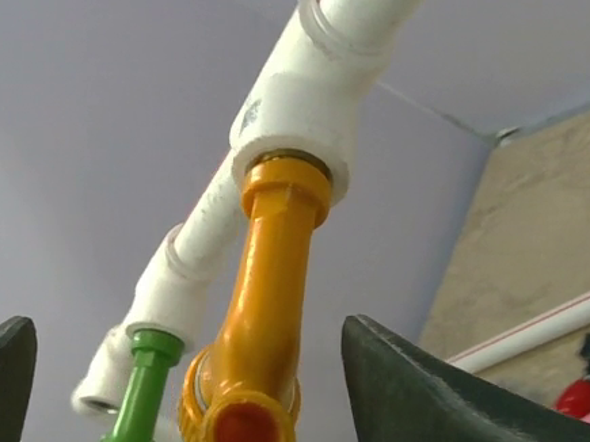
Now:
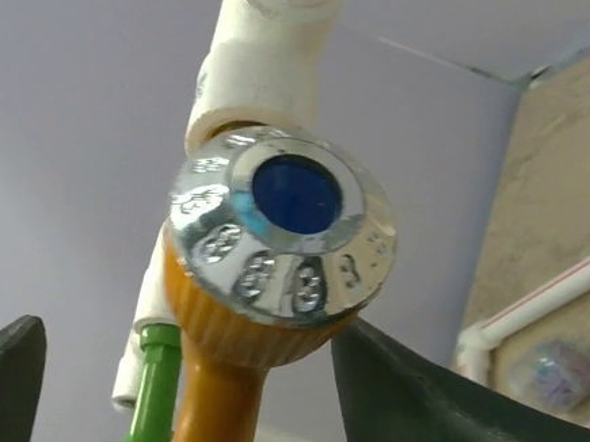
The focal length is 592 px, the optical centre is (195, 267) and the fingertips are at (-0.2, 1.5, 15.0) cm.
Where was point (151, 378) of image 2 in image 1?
[139, 382]
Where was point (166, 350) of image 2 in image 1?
[156, 356]
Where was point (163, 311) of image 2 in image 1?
[158, 317]
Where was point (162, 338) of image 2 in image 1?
[153, 343]
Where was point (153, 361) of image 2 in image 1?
[143, 365]
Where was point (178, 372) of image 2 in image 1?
[165, 378]
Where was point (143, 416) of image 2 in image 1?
[128, 418]
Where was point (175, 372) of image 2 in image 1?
[162, 377]
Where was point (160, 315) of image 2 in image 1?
[155, 321]
